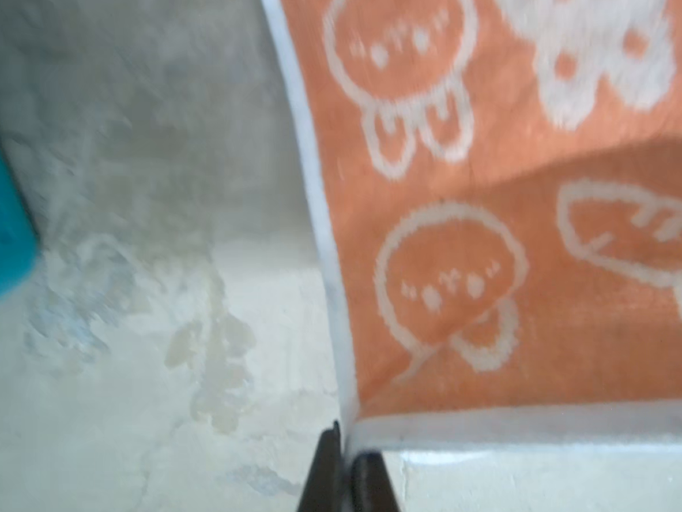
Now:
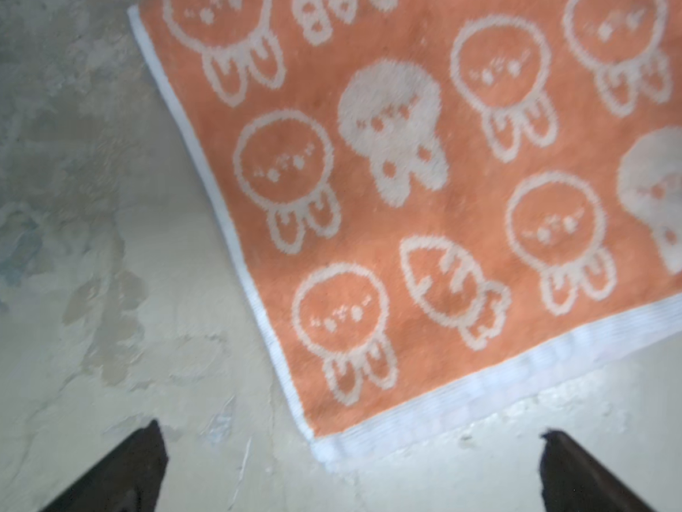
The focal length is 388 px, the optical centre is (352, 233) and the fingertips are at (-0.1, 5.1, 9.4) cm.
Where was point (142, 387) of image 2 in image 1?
[256, 438]
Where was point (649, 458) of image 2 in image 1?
out of view
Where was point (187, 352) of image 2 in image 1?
[303, 407]
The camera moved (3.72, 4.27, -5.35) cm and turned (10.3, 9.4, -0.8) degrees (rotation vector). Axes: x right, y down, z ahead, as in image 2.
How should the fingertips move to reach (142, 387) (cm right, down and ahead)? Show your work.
Match in image 1: (256, 438)
Lens distortion: small
Without the rotation = (256, 438) rotated by (-10.3, -9.4, 0.8) degrees = (163, 553)
Parallax in y = 553 - 387 = 166 px
Pixels from centre = 553 - 233 = 320 px
Depth = (focal length · move down - pixels from centre · move ahead) / parallax = (388 · 4.27 - 320 · (-5.35)) / 166 = (1656.76 - (-1712)) / 166 = 3368.76 / 166 = 20.3 cm
Right of the camera ≈ -10.9 cm
Down from the camera ≈ 7.5 cm
From the fingertips = (right, down, depth) - fingertips = (-10.9, 7.5, 20.3) - (-0.1, 5.1, 9.4) = (-10.8, 2.4, 10.9) cm
Between the fingers? no
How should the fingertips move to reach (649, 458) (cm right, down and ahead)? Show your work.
Match in image 1: out of view, so can't triangulate
Depth by eye ≈ 20.5 cm
Right of the camera ≈ 15.8 cm
Down from the camera ≈ 11.1 cm
From the fingertips = (right, down, depth) - fingertips = (15.8, 11.1, 20.5) - (-0.1, 5.1, 9.4) = (15.9, 6.0, 11.1) cm
Between the fingers? no
